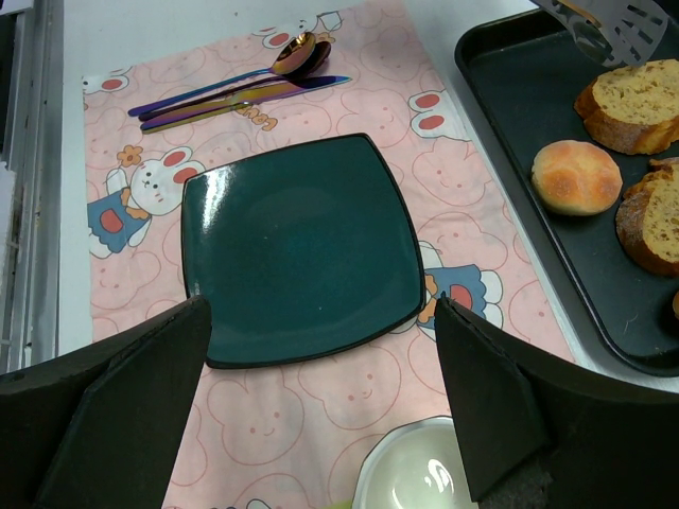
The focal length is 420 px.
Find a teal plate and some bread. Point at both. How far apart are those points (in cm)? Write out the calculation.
Teal plate: pixel (300, 251), depth ≈ 33.4 cm
Bread: pixel (628, 108), depth ≈ 34.7 cm
Difference across the image ≈ 30.1 cm
Depth difference = 34.7 - 33.4 = 1.3 cm
Total distance = √(difference across the image² + depth difference²) = √(30.1² + 1.3²) = 30.1 cm
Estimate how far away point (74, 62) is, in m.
0.47
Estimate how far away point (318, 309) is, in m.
0.32
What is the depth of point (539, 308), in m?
0.32
